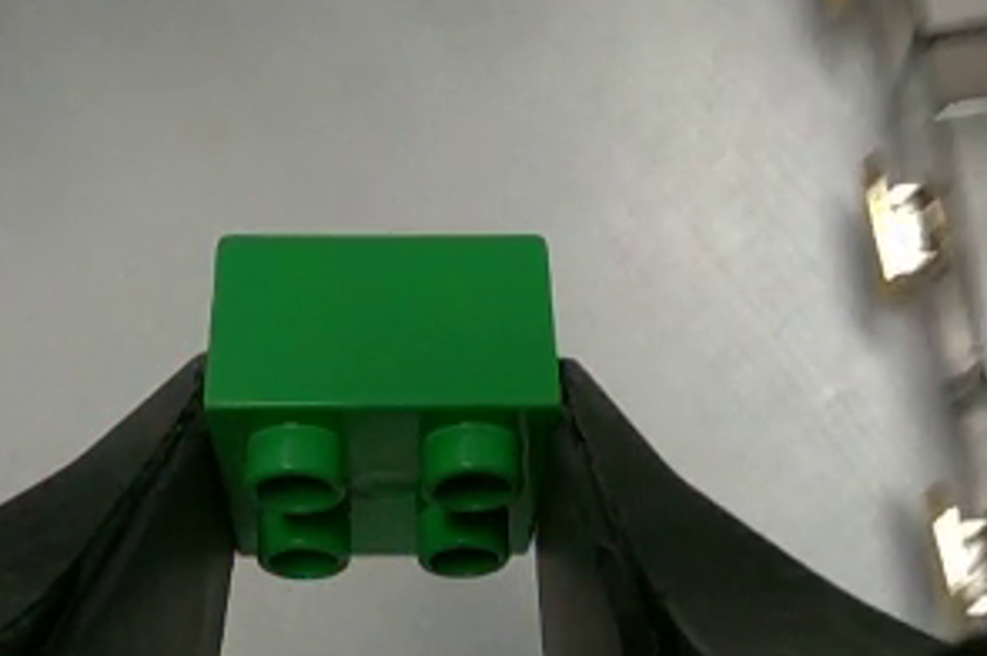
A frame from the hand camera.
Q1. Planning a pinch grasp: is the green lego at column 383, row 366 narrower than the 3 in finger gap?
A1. yes

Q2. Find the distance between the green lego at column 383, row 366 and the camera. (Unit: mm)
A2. Roughly 122 mm.

